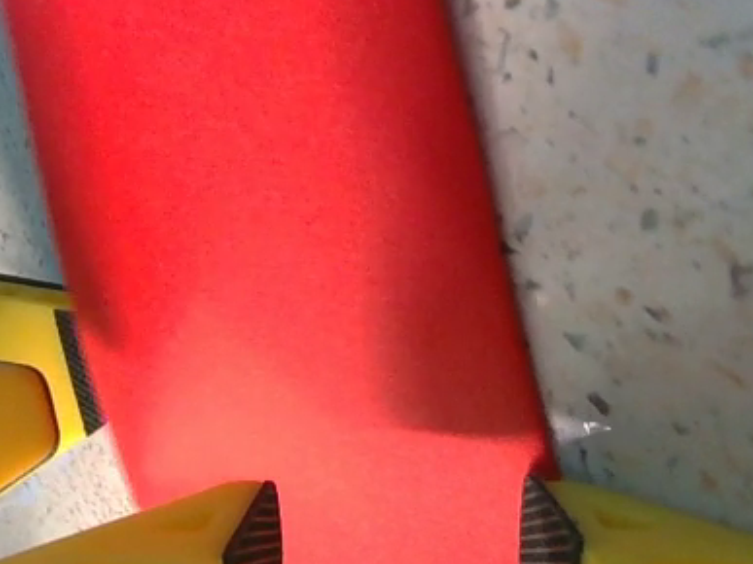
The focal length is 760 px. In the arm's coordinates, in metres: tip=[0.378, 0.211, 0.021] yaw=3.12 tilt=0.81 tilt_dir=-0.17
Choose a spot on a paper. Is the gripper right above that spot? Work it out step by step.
Paper: pixel (273, 152)
Spot straight below the gripper: (459, 479)
Gap right in the picture ≈ -0.034 m
Gap up in the picture ≈ 0.039 m
Picture right, in the arm's axes = (cos(yaw), sin(yaw)) = (cos(3.12), sin(3.12)) = (-1.000, 0.022)
Picture up, in the arm's axes = (-sin(yaw), cos(yaw)) = (-0.022, -1.000)
Move = gap right × picture right + gap up × picture up = -0.034 × (-1.000, 0.022) + 0.039 × (-0.022, -1.000) = (0.033, -0.040) m
Target = tip + move = (0.378, 0.211) + (0.033, -0.040) = (0.411, 0.171) m
Distance to move = √(0.033² + (-0.040)²) = 0.052 m
Lined up (within 0.02 m)? 0.052 ≥ 0.02, so no
